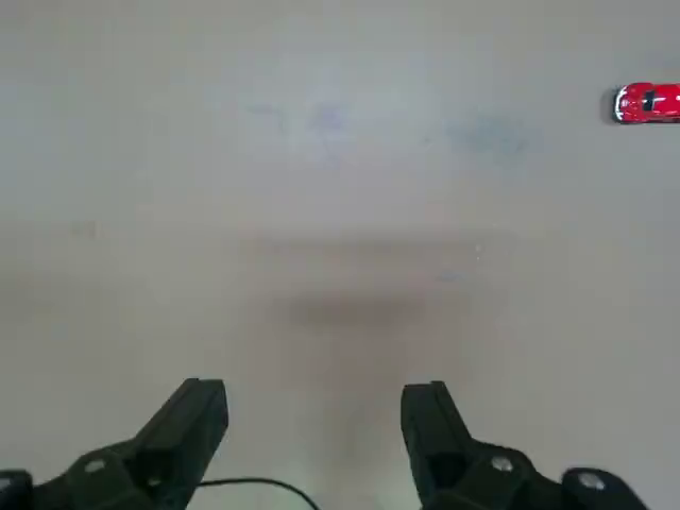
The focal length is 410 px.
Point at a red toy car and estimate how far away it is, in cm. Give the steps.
Position in the image: (641, 101)
Edge pixels: (647, 83), (647, 121)
Size in the image = 121 - 83 = 38 px
Physical size ≈ 4.4 cm
Depth = focal length * physical size / size in the image = 410 * 4.4 / 38 = 47.5 cm
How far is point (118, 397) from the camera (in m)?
0.599
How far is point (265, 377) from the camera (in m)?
0.590
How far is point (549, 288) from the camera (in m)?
0.560
